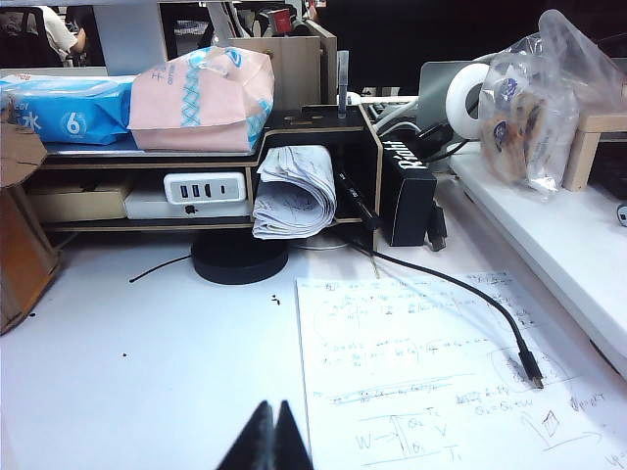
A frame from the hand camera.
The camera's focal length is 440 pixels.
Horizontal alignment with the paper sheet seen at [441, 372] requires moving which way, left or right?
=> My answer: right.
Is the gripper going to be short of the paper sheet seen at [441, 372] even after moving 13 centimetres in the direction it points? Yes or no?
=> Yes
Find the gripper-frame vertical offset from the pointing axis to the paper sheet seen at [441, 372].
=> Move the gripper 17.6 centimetres down.
